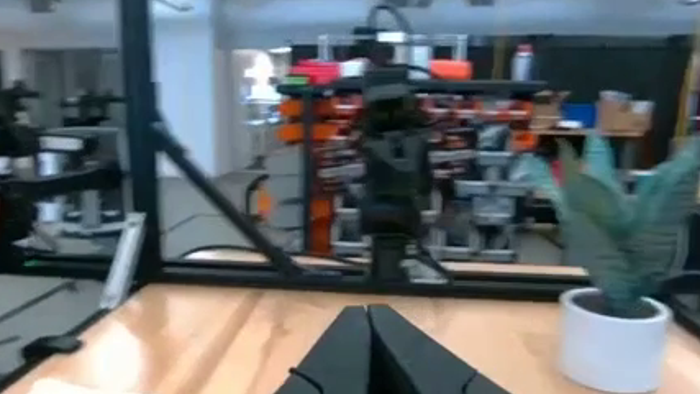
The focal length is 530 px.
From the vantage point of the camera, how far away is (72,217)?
123.66 inches

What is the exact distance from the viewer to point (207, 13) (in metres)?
5.263

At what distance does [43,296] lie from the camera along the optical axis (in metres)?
2.815

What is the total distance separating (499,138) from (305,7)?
344.8 centimetres

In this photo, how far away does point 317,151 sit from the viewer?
9.075 ft

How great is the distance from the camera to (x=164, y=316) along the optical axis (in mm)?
657

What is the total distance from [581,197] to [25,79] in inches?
219.33

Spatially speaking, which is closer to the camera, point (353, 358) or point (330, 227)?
point (353, 358)

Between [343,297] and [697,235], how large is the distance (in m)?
2.498

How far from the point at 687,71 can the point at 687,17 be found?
1.798 feet

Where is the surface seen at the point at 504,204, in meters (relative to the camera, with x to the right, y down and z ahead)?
(0.653, 0.035, 2.327)

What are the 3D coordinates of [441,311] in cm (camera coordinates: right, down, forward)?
(12.0, 15.2, 70.6)

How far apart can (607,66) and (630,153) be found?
742mm

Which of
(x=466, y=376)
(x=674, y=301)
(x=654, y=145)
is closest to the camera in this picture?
(x=466, y=376)

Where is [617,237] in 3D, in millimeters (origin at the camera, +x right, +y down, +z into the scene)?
(237, 37, 488)

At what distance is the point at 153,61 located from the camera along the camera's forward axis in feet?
2.478

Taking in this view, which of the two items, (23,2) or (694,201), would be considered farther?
(23,2)

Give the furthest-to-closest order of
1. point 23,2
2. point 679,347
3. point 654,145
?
point 23,2, point 654,145, point 679,347

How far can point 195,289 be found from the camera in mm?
763

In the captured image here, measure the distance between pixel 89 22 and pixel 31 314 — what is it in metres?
3.199

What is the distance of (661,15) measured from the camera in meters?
4.692

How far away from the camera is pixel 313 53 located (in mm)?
4576

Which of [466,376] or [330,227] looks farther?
[330,227]
